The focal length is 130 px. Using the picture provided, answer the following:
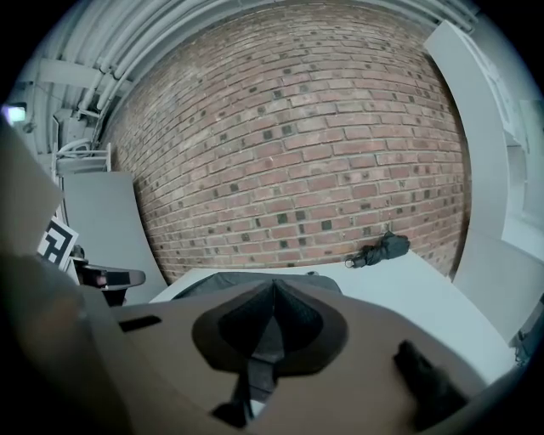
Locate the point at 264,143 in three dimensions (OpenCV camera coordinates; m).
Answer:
(-0.044, -0.304, 0.477)

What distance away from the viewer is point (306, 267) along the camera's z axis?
56.1 centimetres

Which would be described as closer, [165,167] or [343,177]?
[343,177]

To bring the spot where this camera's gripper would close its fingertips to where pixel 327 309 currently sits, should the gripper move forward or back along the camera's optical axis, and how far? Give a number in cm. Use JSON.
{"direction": "back", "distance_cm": 4.8}

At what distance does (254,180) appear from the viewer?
522 mm

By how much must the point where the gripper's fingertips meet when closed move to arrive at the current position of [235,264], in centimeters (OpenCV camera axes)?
(-21.0, 19.7, 54.2)

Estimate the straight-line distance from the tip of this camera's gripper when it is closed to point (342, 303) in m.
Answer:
0.064

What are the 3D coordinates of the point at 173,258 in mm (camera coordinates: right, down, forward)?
(-723, 290, 751)

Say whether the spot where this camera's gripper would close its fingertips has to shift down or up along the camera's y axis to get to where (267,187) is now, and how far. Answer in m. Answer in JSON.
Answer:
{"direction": "up", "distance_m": 0.180}

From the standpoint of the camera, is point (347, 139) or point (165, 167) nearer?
point (347, 139)

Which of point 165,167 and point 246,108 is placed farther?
point 165,167

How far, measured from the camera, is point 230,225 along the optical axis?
0.594 metres

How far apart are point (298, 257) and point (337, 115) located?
2.059 feet

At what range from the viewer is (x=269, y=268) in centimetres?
60.9

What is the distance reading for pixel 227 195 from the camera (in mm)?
561

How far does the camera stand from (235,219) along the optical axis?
1.913 ft

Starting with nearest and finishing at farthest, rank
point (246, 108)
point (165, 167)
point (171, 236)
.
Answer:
point (246, 108) < point (165, 167) < point (171, 236)

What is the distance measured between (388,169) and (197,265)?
44.08 inches

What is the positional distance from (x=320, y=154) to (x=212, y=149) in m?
0.480

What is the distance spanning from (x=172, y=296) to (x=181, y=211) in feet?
1.473

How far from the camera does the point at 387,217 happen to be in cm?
45.6

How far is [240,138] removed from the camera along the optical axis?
0.487 meters

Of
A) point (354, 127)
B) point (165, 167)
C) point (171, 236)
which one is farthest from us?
point (171, 236)

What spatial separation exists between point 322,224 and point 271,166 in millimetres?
319

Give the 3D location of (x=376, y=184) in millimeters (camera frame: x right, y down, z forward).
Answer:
(409, -135, 437)

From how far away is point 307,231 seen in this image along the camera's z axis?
1.758ft

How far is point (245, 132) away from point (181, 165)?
1.283 ft
